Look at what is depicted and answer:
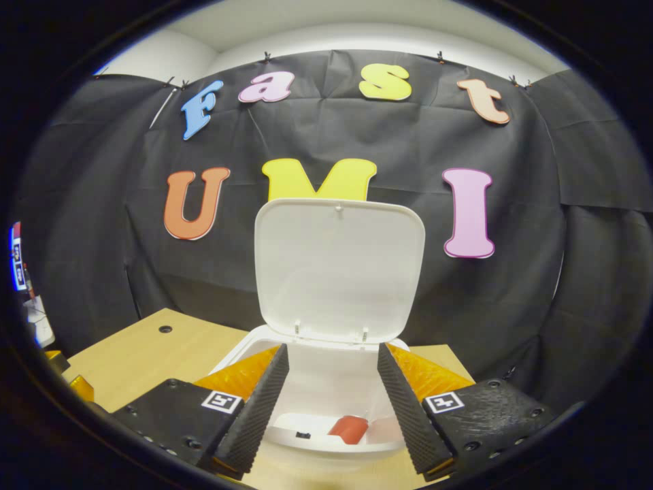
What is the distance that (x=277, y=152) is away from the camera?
25.27 inches

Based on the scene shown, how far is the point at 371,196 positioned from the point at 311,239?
16.73 inches

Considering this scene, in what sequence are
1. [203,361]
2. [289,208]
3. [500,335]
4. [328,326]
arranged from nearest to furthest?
[289,208], [328,326], [203,361], [500,335]

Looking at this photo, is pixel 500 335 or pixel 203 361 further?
pixel 500 335

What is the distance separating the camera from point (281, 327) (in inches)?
10.61

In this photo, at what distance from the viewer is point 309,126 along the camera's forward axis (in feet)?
2.033

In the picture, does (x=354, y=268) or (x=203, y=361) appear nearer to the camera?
(x=354, y=268)

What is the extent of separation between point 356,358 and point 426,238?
452mm

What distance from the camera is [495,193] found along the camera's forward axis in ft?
1.657

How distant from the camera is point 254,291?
681mm

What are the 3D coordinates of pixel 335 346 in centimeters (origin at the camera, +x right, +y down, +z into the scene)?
(1.1, 15.2, 25.8)

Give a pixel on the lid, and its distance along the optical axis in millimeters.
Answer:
(340, 269), 241 millimeters

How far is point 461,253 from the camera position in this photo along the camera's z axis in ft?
1.775

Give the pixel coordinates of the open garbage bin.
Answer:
[249, 348]

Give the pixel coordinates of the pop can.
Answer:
(348, 429)

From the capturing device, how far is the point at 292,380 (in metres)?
0.273

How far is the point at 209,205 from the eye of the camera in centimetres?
68.2

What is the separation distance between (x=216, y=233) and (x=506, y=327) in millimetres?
1109

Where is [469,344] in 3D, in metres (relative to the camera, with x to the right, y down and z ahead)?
(0.510, 0.401, 0.578)

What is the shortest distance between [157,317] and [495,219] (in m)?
1.308
